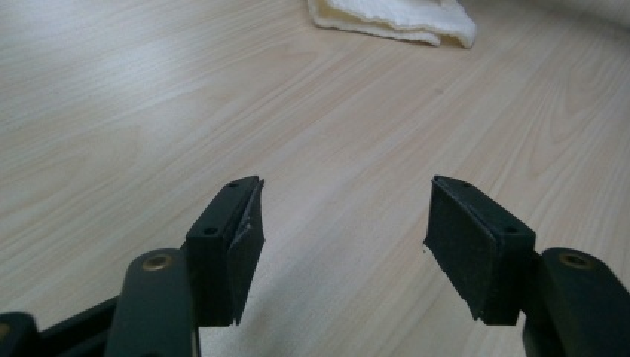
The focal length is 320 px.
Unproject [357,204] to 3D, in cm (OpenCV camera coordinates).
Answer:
(2.2, 1.4, 17.0)

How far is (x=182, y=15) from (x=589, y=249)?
0.311m

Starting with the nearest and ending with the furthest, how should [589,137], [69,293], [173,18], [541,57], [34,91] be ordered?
[69,293]
[34,91]
[589,137]
[173,18]
[541,57]

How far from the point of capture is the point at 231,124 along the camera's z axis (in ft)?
0.627

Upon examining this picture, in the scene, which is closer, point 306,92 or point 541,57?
point 306,92

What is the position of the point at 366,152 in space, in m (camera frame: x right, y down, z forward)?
(0.030, -0.016, 0.191)

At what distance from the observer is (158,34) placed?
23.2 cm

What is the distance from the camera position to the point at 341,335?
134mm

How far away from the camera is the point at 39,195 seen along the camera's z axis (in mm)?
152

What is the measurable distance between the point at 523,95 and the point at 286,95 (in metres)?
0.179

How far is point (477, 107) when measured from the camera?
22.7 centimetres

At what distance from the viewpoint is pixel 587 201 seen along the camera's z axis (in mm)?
190

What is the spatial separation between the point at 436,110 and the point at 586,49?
19.3 centimetres

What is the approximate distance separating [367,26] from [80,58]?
0.211 metres

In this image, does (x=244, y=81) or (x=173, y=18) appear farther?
(x=173, y=18)

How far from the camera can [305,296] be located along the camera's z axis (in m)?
0.141

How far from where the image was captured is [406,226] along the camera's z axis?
0.166m

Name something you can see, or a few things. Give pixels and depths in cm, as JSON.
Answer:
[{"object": "cloth", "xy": [394, 18], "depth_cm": 27.0}]
